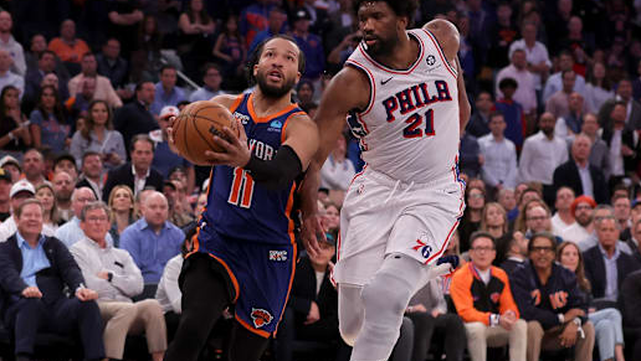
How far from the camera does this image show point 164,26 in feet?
58.5

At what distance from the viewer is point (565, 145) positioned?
16849 mm

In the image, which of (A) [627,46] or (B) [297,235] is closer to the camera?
(B) [297,235]

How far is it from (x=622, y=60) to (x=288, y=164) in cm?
1698

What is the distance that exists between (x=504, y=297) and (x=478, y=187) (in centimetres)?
199

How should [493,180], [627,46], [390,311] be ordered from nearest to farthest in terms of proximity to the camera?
[390,311]
[493,180]
[627,46]

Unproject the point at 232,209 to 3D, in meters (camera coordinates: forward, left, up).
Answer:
(5.87, 0.41, -0.13)

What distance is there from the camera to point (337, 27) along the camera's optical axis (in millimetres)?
17964

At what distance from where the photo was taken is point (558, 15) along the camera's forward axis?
70.1ft

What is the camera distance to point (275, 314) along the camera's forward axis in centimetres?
592

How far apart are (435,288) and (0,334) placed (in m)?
4.18

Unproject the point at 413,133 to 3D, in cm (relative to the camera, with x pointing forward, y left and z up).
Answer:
(613, -45, 23)

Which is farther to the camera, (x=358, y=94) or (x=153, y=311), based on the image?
(x=153, y=311)

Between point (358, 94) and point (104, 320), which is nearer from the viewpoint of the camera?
point (358, 94)

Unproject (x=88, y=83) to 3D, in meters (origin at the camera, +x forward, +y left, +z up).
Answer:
(14.88, 2.78, 1.16)

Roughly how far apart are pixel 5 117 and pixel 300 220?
334 inches

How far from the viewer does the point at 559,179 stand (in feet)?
52.6

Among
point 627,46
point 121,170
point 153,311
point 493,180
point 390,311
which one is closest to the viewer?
point 390,311

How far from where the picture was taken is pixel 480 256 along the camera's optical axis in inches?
481

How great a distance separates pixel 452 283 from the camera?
40.2 ft

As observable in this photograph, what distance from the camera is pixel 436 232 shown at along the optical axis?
19.8 feet

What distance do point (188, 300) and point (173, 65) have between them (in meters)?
11.9

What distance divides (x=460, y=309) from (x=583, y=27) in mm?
10948
